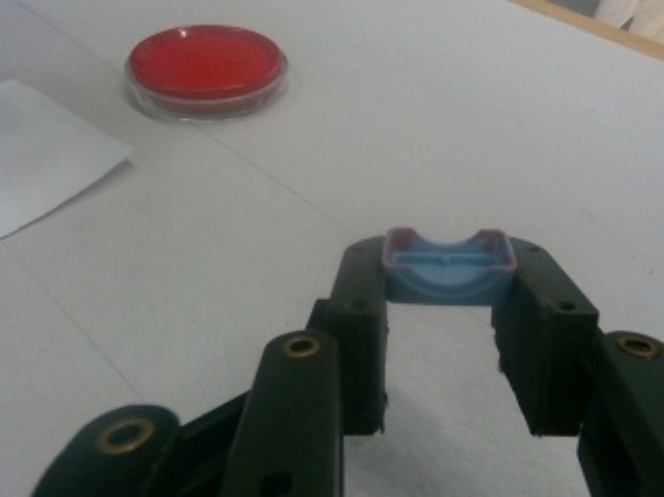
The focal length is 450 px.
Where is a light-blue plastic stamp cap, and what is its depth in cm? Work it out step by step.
Pixel: (444, 269)
Edges: (381, 265), (514, 268)
Size in pixels = √((514 − 381)² + (268 − 265)²) = 133 px
Physical size ≈ 2.3 cm
Distance = focal length × physical size ÷ size in pixels = 450 × 2.3 ÷ 133 = 7.8 cm
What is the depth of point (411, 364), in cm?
14.7
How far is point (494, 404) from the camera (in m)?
0.141
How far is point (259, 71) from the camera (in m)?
0.233
